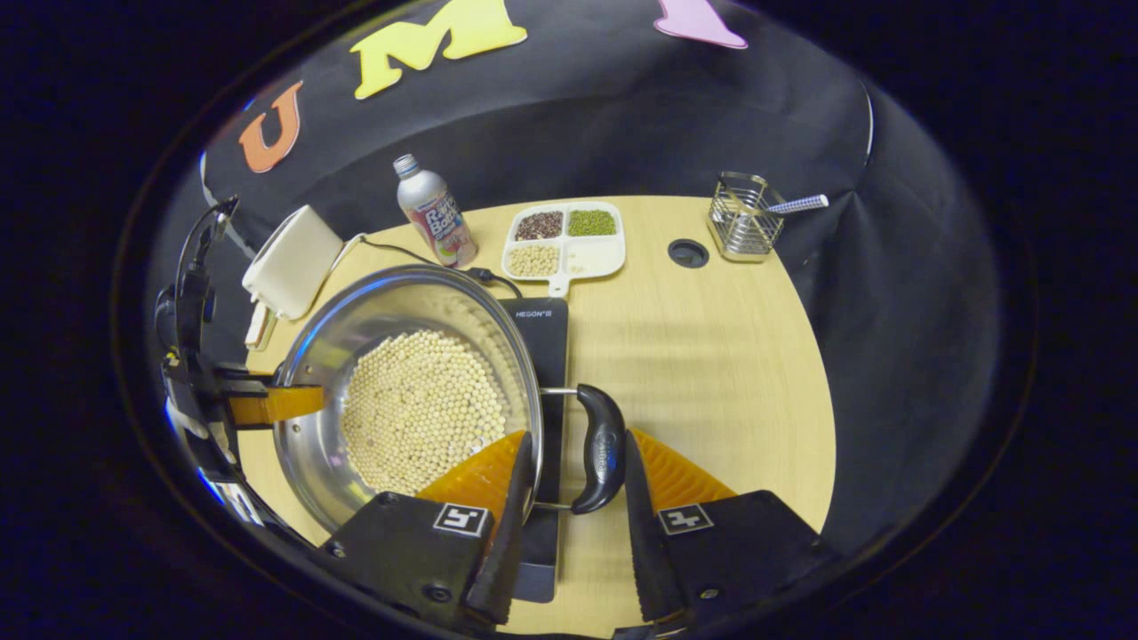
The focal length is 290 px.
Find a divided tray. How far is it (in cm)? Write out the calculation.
Pixel: (562, 242)
Edges: (502, 255), (625, 243)
Size in the image = √((625 − 502)² + (255 − 243)²) = 124 px
Actual size ≈ 16.1 cm
Depth = focal length × actual size ÷ size in the image = 290 × 16.1 ÷ 124 = 37.7 cm
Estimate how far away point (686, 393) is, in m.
0.244
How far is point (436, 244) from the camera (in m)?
0.333
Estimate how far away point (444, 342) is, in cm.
23.2
